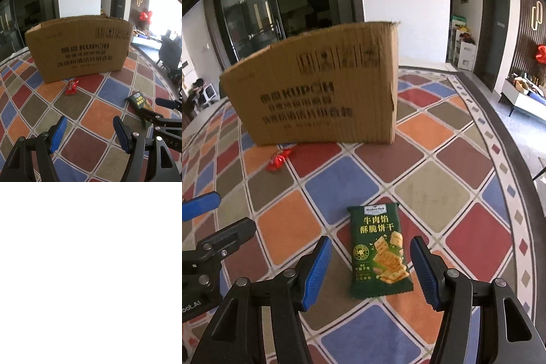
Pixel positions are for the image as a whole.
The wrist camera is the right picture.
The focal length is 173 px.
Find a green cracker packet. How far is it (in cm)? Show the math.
Position in the image: (379, 252)
Edge pixels: (351, 253), (403, 248)
Size in the image = sqrt((403 - 351)^2 + (253 - 248)^2) = 52 px
True size ≈ 4.4 cm
Distance = focal length * true size / size in the image = 173 * 4.4 / 52 = 14.6 cm
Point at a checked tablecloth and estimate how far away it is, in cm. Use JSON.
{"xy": [430, 193], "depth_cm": 18.0}
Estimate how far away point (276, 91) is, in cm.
15.4
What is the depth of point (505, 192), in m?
0.17
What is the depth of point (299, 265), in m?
0.08
